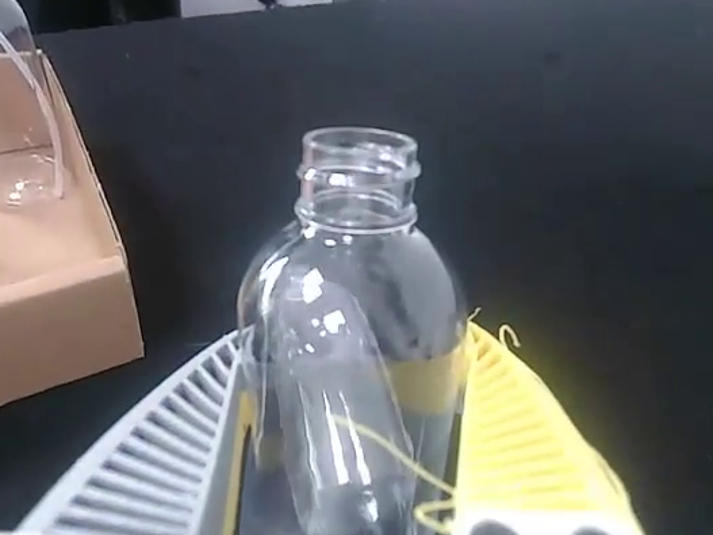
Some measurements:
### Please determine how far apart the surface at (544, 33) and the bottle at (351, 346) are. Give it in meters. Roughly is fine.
My estimate is 0.50 meters.

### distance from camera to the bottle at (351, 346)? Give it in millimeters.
About 105 millimeters from the camera.

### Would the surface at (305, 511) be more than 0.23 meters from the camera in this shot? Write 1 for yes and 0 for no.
0

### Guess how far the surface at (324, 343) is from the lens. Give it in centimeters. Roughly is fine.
It's about 11 centimeters away.

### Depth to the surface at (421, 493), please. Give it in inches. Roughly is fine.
Around 4 inches.

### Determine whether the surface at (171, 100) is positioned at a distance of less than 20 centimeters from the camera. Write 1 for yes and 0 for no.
0

